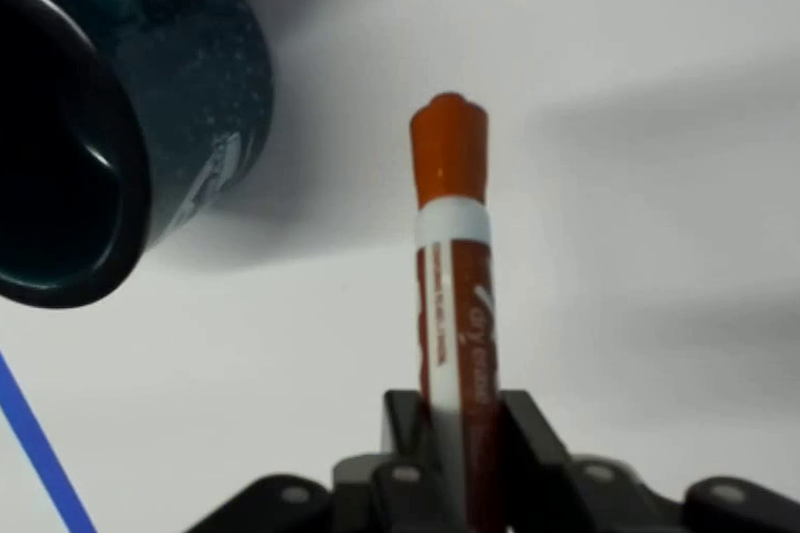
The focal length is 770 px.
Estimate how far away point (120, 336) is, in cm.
38.1
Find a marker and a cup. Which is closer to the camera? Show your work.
Marker: at (459, 383), depth ≈ 16.5 cm
Cup: at (53, 113), depth ≈ 29.5 cm
Comparison: 16.5 < 29.5
Closer: marker
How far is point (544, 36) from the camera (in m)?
0.243
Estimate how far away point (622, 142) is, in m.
0.250
